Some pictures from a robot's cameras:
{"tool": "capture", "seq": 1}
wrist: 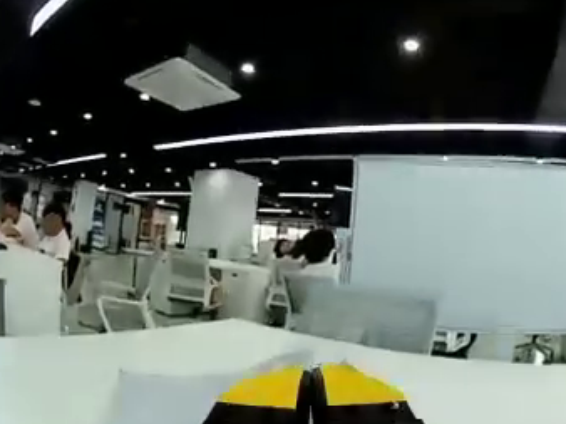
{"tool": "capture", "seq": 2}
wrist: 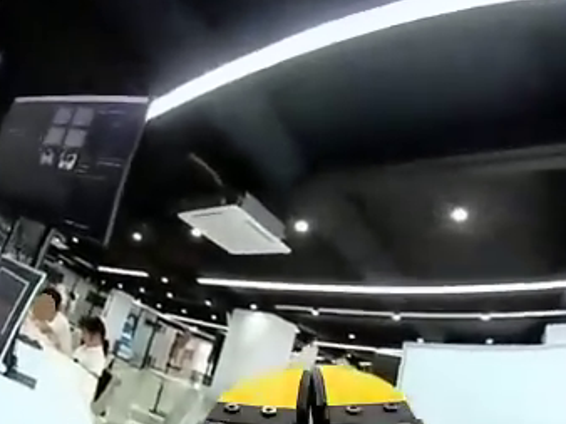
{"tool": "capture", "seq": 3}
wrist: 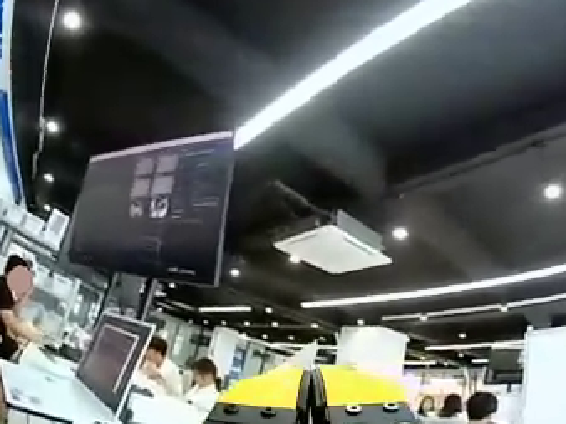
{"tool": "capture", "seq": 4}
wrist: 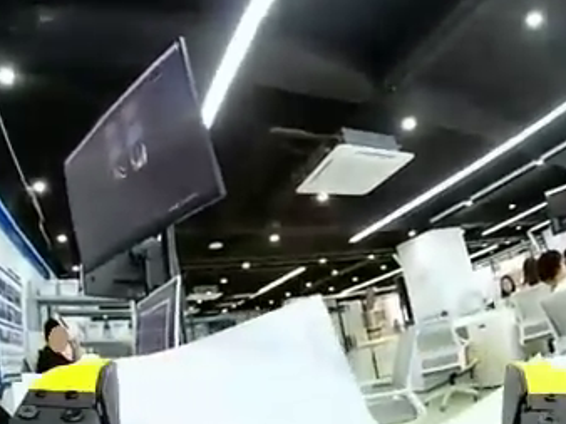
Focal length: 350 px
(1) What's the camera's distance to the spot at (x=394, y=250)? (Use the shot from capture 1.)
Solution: 117 centimetres
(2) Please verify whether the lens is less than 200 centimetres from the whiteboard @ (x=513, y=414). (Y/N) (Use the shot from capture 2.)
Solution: Y
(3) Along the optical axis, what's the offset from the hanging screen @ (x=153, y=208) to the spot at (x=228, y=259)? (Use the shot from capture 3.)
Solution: 417 centimetres
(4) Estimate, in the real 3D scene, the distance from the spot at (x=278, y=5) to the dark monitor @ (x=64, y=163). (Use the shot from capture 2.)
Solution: 183 centimetres
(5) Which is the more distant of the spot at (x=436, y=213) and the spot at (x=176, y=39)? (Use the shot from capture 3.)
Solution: the spot at (x=436, y=213)
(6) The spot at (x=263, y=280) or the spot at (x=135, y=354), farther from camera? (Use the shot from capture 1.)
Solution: the spot at (x=263, y=280)
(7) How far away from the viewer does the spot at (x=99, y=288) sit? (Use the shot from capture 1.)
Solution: 263 centimetres
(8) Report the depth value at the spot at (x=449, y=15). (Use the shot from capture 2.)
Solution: 126 centimetres
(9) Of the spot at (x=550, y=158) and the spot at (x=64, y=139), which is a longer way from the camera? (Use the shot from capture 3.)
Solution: the spot at (x=64, y=139)
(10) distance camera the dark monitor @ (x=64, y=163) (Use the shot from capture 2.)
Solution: 76 centimetres
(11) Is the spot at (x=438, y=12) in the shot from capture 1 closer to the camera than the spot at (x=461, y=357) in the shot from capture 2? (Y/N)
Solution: N
